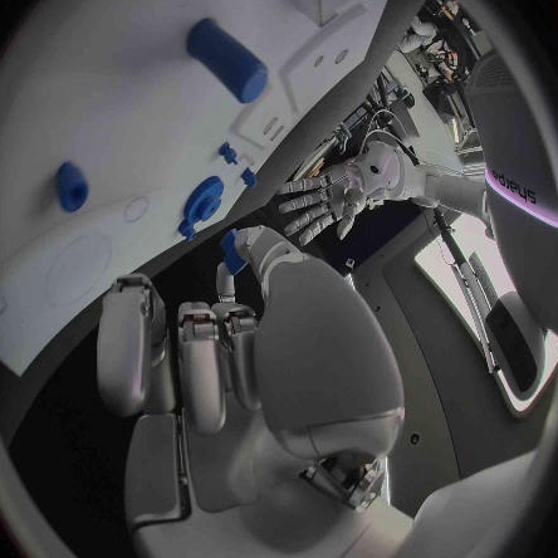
[request] Depth estimate for pixel (210, 145), please. A rough figure will do.
[reply] roughly 5 inches
[request] How far does pixel (283, 126) lie from the point of view of this shot? A rough figure will do.
[reply] roughly 8 inches
[request] Which is nearest the camera out of pixel (161, 233) and pixel (201, 112)?
[reply] pixel (201, 112)
